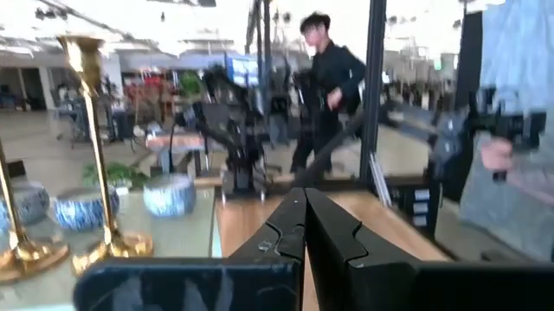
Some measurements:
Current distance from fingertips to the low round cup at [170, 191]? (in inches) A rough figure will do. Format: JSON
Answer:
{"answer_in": 10}
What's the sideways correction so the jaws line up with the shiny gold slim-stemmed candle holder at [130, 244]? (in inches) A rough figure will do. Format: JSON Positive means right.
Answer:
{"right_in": -6}
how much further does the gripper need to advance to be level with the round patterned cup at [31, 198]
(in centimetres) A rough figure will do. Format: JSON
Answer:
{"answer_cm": 19}
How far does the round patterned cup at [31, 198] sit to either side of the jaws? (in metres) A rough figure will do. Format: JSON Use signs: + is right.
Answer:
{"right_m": -0.29}
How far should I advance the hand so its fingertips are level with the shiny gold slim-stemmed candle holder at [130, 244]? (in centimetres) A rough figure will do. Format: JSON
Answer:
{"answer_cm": 12}
